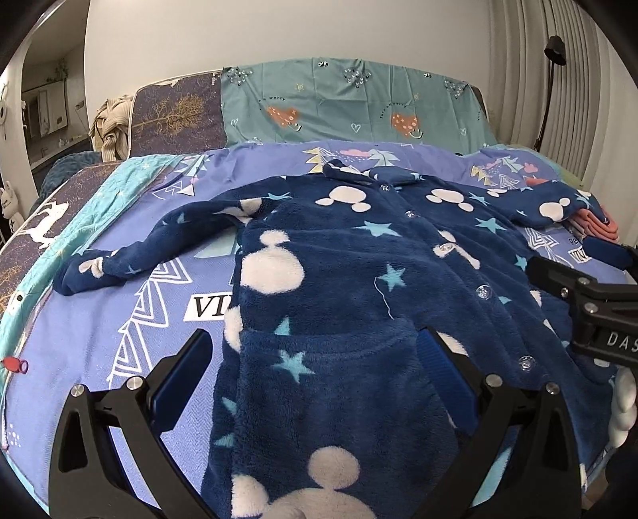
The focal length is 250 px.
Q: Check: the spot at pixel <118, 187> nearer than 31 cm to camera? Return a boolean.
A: false
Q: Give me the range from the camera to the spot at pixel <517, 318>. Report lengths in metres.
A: Roughly 0.168 m.
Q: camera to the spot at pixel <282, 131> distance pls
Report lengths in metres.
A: I'd estimate 0.971 m.
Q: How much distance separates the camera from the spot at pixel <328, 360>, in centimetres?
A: 15.3 cm, roughly.
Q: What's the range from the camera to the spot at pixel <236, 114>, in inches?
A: Somewhere near 37.2 in.
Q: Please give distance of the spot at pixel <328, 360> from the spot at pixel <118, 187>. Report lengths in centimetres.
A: The distance is about 68.4 cm.
